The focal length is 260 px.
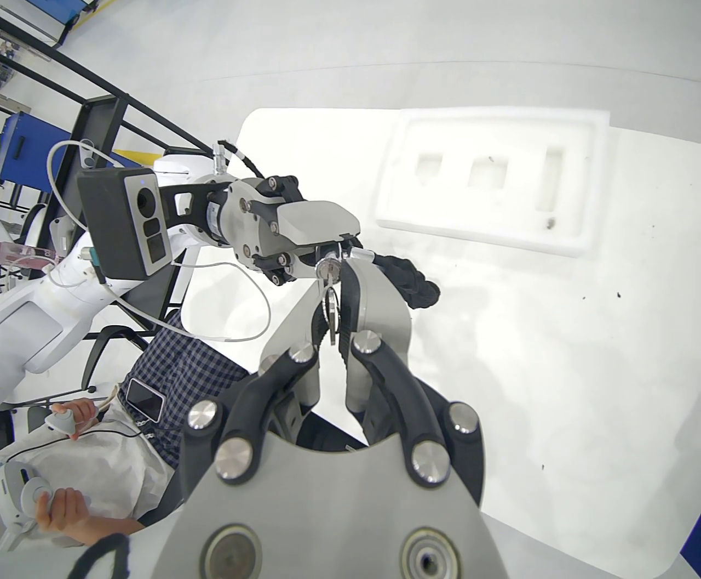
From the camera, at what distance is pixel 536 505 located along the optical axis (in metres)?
0.339

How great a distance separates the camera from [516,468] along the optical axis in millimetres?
358

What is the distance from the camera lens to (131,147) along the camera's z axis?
1.973 metres

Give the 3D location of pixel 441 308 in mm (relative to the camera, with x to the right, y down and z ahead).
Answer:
(164, 50, 430)

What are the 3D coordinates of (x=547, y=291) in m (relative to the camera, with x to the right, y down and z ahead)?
(0.306, 0.021, 0.373)

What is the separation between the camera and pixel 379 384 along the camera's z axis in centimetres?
7.5

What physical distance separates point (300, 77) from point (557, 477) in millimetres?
1847

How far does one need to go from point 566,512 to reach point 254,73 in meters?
2.204

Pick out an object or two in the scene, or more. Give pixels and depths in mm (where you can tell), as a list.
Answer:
- white foam tray [493,233]: 377 mm
- keyhole [327,268]

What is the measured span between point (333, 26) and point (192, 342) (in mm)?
1743

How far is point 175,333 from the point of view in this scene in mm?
741

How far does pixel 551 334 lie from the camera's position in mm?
364

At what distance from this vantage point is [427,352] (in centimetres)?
43.0

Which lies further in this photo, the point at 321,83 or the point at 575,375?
the point at 321,83

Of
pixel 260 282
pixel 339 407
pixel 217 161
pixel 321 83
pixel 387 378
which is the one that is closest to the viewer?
pixel 387 378

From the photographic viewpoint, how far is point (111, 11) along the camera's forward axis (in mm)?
2864

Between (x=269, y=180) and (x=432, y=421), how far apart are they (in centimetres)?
19.0

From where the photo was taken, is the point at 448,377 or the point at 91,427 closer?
the point at 448,377
